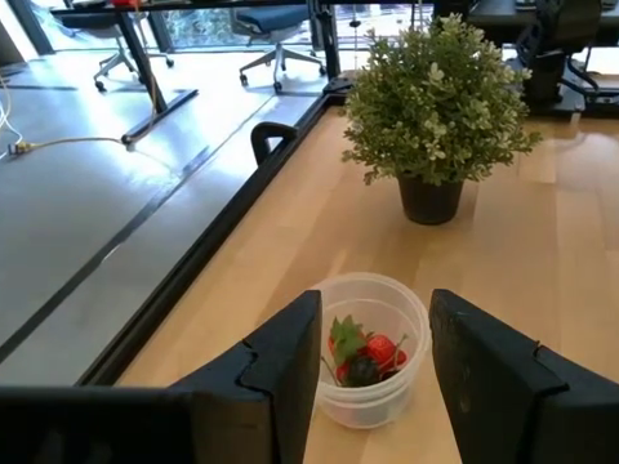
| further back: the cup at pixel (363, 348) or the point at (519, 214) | the point at (519, 214) |
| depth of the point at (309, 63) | 11.0 ft |
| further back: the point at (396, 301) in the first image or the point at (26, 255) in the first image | the point at (26, 255) in the first image |
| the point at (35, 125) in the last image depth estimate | 10.3 ft |
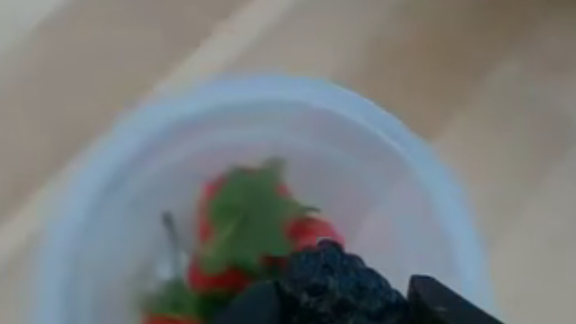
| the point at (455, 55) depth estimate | 0.9 ft |
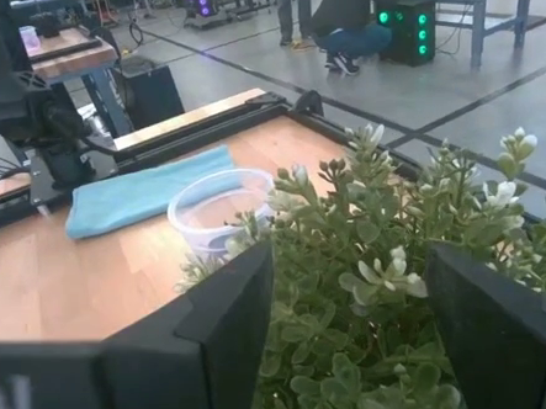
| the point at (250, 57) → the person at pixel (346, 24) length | 4.2 ft |
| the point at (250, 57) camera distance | 13.5 ft |
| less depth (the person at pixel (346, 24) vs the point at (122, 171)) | the point at (122, 171) |
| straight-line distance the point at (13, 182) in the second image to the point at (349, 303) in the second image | 0.5 ft |
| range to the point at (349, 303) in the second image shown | 0.3 ft |
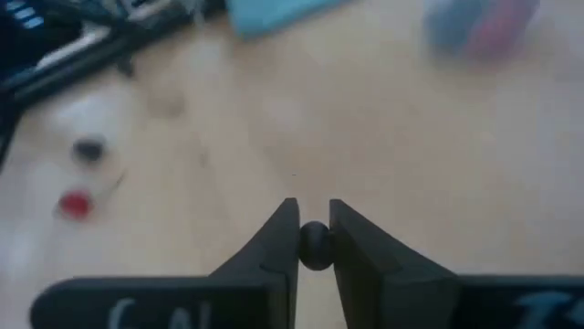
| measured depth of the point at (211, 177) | 0.8 ft |
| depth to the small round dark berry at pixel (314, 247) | 0.3 ft |
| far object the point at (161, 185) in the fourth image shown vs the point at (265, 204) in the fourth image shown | the point at (161, 185) in the fourth image shown |
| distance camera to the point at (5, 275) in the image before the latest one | 1.7 ft |
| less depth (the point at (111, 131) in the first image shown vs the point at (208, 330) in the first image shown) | the point at (208, 330) in the first image shown |
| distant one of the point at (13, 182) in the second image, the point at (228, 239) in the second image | the point at (13, 182) in the second image |
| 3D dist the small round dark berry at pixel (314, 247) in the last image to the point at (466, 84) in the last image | 0.6 ft |
